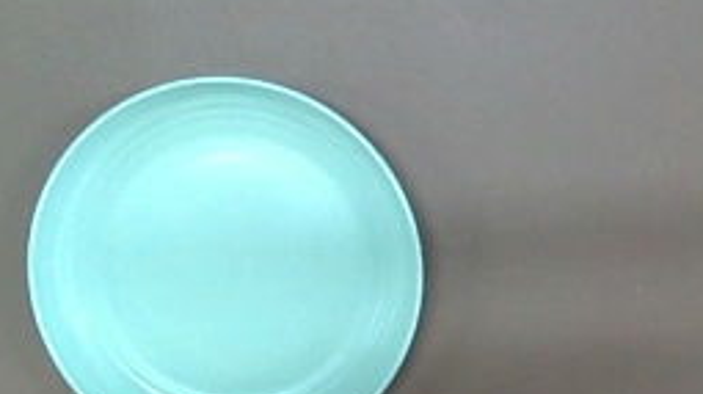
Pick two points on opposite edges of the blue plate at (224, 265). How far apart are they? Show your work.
Real size ≈ 19.7 cm
Edges: (28, 270), (420, 270)
Size in pixels = 420 − 28 = 392 px
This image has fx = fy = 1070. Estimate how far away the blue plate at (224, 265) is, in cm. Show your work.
Depth = focal length × real size ÷ size in pixels = 1070 × 19.7 ÷ 392 = 53.8 cm
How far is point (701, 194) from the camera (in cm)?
55.6
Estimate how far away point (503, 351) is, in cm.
56.8
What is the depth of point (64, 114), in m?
0.549
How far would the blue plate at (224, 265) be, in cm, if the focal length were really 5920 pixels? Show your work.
Depth = focal length × real size ÷ size in pixels = 5920 × 19.7 ÷ 392 = 297.5 cm
